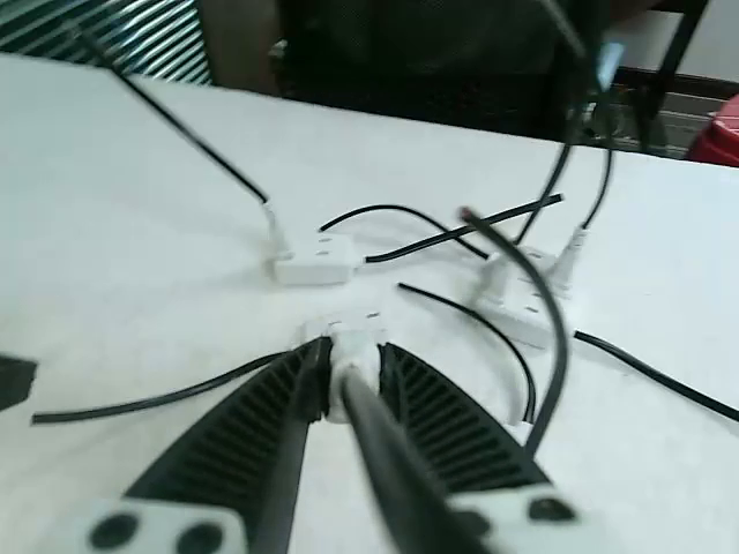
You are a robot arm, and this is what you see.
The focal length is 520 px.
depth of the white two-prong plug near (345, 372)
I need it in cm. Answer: 12.1 cm
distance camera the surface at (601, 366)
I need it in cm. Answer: 29.0 cm
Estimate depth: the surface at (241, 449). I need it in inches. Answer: 3.6 in
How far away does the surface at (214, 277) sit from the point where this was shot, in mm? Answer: 336 mm
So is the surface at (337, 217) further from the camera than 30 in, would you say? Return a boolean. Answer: False
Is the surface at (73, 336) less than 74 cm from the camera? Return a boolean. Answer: True
